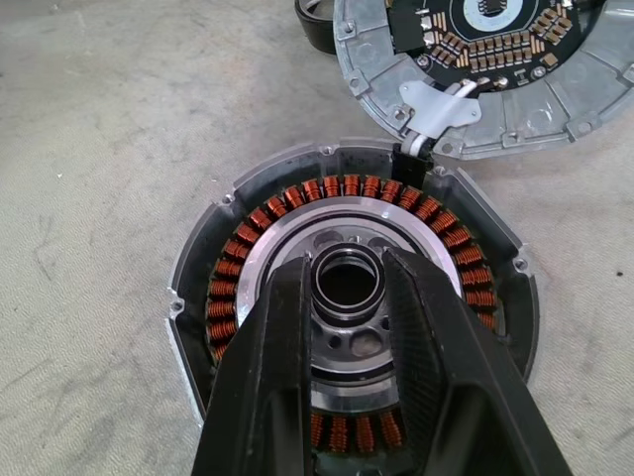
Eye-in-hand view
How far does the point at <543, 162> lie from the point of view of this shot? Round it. 14 cm from the camera.
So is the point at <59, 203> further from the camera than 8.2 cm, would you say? yep
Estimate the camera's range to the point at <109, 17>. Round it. 22 cm or so.
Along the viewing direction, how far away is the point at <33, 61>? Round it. The point at <33, 61> sits about 21 cm away.
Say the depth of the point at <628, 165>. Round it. I'd say 14 cm.
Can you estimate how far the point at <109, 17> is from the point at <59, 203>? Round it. About 13 cm.
